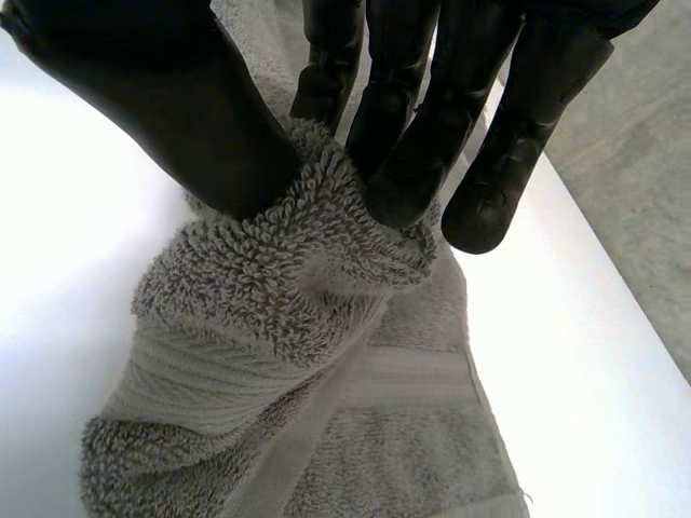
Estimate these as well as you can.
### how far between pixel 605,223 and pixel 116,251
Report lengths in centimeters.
61.6 centimeters

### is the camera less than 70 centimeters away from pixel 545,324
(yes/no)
Yes

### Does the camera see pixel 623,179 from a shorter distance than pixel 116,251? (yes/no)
No

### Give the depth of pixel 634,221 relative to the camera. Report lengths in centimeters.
57.0 centimeters

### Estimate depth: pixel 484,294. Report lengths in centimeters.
38.2 centimeters

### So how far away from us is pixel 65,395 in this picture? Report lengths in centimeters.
19.8 centimeters

